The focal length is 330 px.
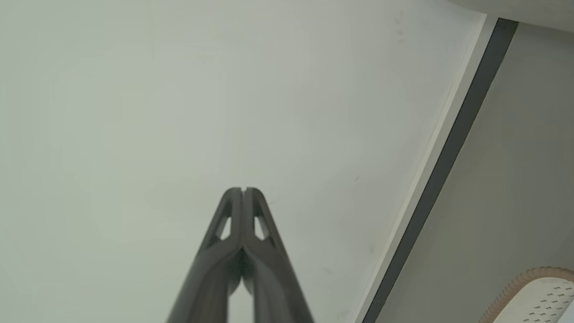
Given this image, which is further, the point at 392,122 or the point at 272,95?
the point at 392,122

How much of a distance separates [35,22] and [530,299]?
78.4 cm

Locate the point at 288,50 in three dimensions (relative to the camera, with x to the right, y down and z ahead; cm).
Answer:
(0.1, -18.5, 55.0)

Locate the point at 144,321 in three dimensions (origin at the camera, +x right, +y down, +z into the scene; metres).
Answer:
(-0.389, 0.437, 0.818)

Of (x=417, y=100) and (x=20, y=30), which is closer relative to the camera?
(x=20, y=30)

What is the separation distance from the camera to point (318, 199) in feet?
2.336

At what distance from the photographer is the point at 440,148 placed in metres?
0.686

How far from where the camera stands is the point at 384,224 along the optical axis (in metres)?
0.782

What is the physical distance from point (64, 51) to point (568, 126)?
2.551 feet

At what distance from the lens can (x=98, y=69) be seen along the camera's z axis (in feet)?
1.657

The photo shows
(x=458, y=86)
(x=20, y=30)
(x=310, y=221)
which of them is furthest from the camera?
(x=310, y=221)

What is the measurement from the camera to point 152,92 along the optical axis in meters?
0.540

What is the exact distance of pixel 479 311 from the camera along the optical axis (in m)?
0.624

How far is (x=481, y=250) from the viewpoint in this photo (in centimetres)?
63.8

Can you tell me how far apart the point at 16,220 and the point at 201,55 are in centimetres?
52.9

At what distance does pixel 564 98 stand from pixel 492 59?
5.67 inches

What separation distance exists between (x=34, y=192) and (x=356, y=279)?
0.785m

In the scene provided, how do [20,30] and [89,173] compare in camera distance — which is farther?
[89,173]

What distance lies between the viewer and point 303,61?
1.848 ft

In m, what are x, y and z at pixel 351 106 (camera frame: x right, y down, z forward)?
(0.117, -0.101, 0.621)

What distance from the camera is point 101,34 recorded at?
483 millimetres

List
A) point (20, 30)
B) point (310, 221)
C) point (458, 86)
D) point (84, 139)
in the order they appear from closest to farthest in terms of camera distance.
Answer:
point (20, 30) → point (84, 139) → point (458, 86) → point (310, 221)

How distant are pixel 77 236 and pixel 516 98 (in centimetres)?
89.8
